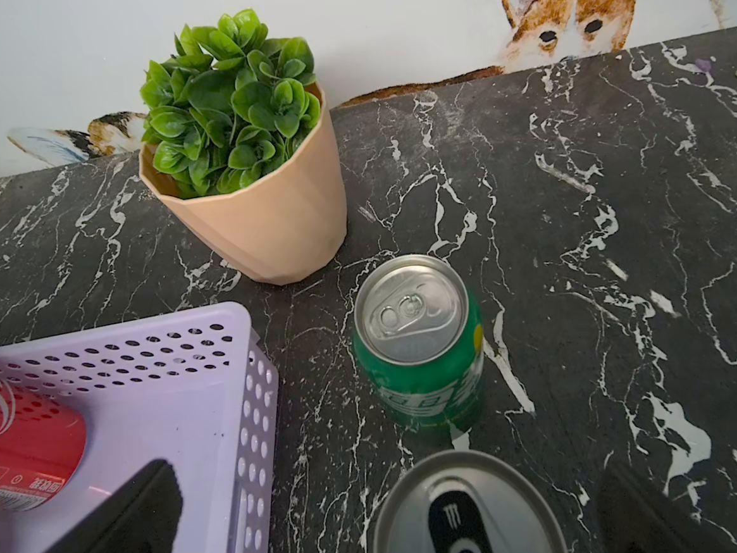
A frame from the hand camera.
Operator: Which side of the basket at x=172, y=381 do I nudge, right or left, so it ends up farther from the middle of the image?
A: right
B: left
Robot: A
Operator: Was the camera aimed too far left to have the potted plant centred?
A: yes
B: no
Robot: B
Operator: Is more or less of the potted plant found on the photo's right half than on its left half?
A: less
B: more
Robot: A
